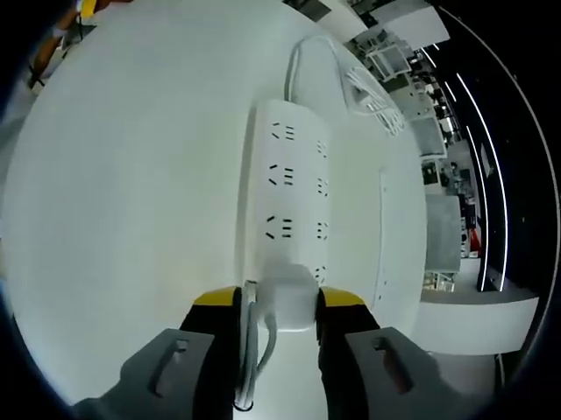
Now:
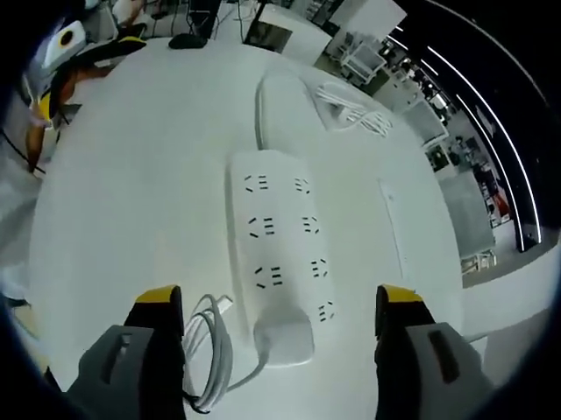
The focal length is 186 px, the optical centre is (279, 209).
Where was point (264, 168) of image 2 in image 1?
[293, 120]
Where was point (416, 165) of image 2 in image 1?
[411, 171]
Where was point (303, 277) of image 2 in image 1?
[308, 236]
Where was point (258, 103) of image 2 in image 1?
[292, 61]
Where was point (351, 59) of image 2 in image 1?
[377, 54]
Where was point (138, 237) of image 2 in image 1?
[140, 157]
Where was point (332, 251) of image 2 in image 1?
[333, 219]
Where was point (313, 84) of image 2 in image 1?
[344, 64]
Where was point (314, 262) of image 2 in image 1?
[319, 224]
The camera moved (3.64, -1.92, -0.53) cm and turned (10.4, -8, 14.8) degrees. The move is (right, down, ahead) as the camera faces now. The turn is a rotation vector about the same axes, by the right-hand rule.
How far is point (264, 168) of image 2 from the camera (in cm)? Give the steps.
Match in image 1: (293, 120)
Lens distortion: too large to triangulate
Depth ≈ 19.4 cm
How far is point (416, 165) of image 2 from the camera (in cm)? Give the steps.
Match in image 1: (411, 171)
Lens distortion: too large to triangulate
Depth ≈ 50.4 cm
